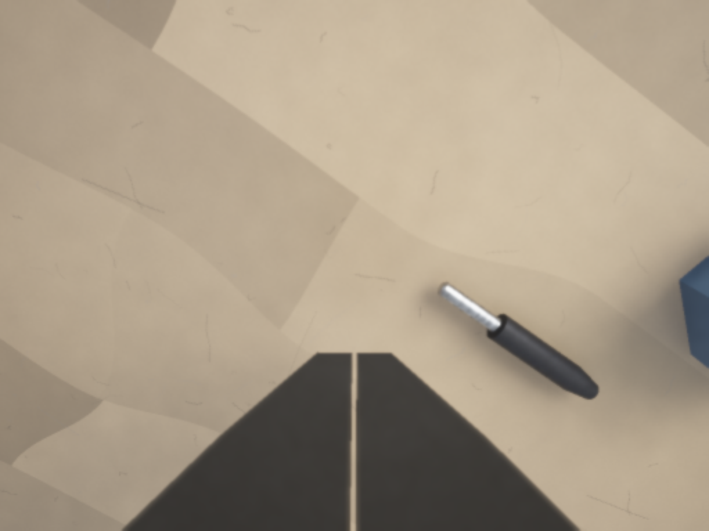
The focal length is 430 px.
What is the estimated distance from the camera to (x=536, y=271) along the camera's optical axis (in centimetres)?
10.8

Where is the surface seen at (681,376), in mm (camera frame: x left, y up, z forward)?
(-87, -30, 115)

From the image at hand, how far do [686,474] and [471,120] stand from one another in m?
0.12

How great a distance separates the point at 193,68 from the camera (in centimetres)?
9.6

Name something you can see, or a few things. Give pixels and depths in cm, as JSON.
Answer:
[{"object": "plug", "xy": [524, 345], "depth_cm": 10.7}]

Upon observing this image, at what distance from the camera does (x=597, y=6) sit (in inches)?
3.45

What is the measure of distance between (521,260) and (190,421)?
10.6 centimetres

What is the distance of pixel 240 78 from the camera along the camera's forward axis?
0.10 meters

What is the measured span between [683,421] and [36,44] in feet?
0.62

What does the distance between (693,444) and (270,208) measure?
0.441 feet

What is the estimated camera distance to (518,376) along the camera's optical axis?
0.387 ft

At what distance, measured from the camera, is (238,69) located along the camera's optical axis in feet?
0.32

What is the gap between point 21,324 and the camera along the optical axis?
4.81 inches

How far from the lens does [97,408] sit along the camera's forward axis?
131 mm

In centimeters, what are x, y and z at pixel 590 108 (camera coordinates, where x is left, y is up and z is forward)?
(-5.2, 3.4, 9.4)

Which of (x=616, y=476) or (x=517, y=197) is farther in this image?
(x=616, y=476)
